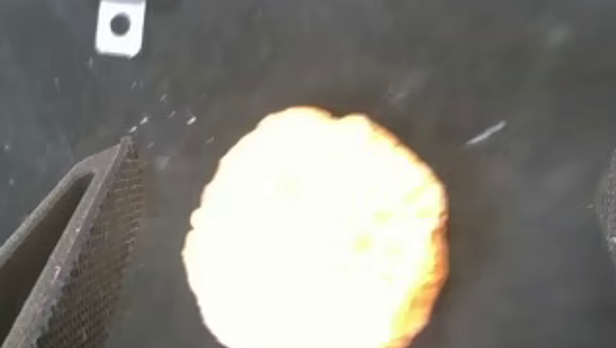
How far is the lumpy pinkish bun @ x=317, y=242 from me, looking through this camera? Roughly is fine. ~7 inches
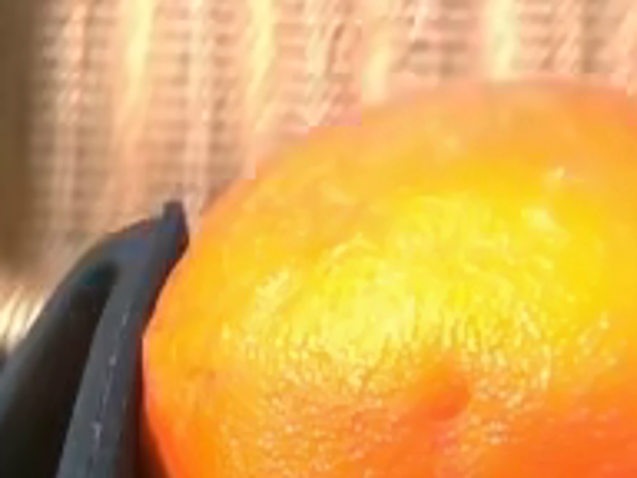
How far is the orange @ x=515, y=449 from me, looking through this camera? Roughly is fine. ~3 inches
